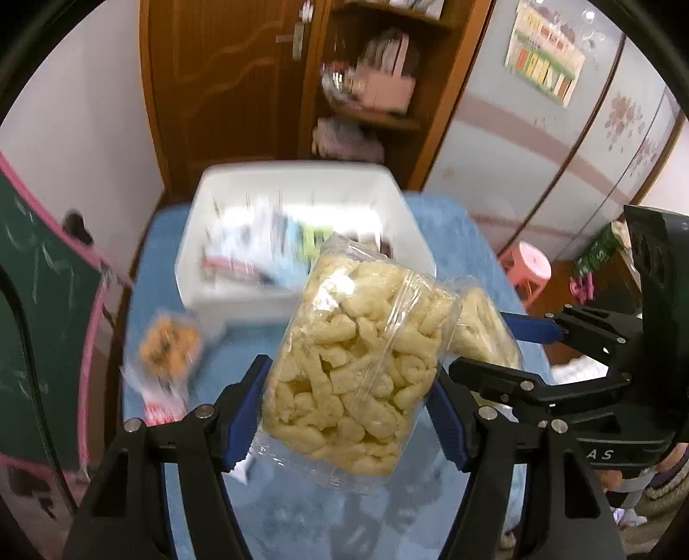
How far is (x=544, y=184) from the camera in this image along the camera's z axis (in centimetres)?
95.8

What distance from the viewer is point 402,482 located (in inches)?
9.87

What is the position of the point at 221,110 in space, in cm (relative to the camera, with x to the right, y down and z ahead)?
(-63.4, -94.9, 104.0)

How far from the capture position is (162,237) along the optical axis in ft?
1.257

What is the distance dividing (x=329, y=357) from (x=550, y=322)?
0.154 metres

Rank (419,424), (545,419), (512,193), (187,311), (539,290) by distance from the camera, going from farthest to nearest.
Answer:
(539,290)
(512,193)
(187,311)
(419,424)
(545,419)

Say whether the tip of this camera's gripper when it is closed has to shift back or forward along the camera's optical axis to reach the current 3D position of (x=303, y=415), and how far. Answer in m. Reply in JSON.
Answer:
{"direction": "back", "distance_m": 0.041}

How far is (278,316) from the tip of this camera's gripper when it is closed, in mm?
212

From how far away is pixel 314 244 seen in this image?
1.183ft

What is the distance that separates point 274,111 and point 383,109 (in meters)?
0.671

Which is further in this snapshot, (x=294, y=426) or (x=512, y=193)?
(x=512, y=193)

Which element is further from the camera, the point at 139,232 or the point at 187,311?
the point at 139,232

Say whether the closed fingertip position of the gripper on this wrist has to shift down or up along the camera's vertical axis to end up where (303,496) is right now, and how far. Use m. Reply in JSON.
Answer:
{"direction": "down", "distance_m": 0.192}

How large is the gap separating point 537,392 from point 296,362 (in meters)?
0.108

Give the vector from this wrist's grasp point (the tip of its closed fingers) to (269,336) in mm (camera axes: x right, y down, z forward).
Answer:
(-94, 23, 199)

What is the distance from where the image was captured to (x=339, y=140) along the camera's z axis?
103.7cm

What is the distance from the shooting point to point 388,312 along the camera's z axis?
0.096m

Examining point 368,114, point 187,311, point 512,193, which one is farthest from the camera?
point 512,193

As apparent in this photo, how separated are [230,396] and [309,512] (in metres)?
0.249

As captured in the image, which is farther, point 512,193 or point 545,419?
point 512,193

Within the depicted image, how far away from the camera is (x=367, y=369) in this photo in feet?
0.303

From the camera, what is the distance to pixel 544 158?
0.820 m

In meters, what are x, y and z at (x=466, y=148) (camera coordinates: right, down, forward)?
(0.455, -0.528, 0.794)

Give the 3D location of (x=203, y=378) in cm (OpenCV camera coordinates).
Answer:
(-17.0, 10.6, 28.3)

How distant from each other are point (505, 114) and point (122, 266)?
1705mm

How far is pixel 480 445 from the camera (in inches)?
2.45

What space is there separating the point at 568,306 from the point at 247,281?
14.31 inches
